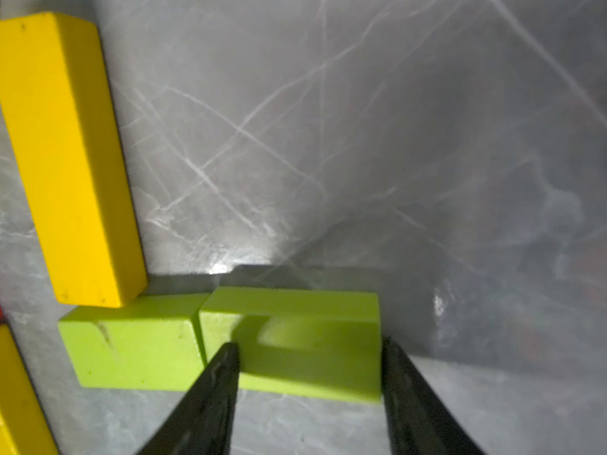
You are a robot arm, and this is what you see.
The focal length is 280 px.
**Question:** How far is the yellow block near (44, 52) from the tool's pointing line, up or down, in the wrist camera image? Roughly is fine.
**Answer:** 3 inches up

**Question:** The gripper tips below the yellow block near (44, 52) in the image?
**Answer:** yes

